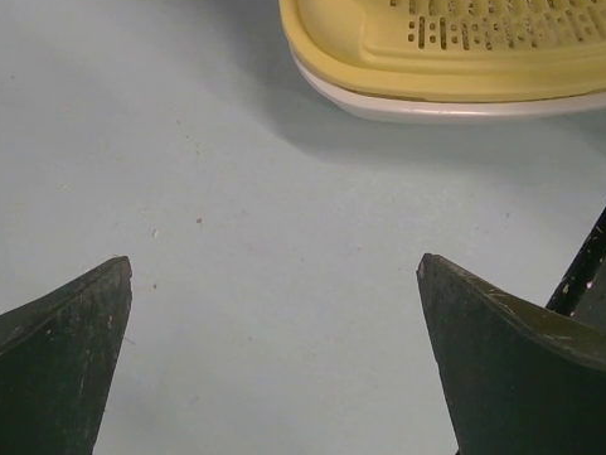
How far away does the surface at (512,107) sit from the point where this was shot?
30.0 centimeters.

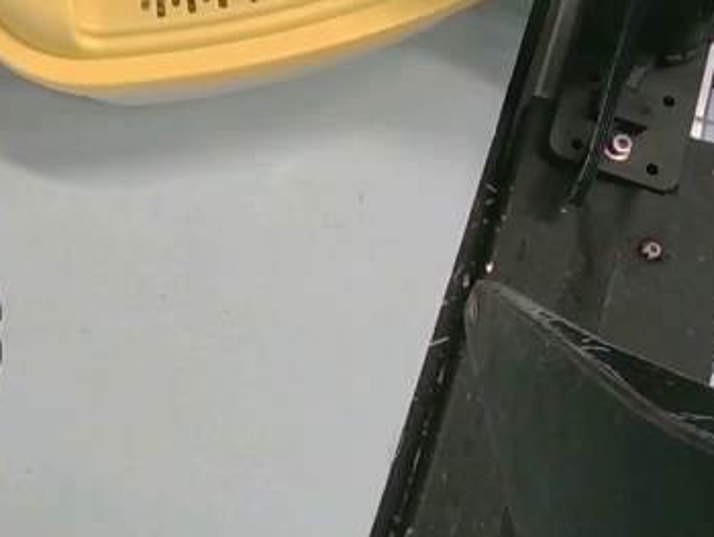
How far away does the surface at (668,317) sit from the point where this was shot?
42.3 centimeters.

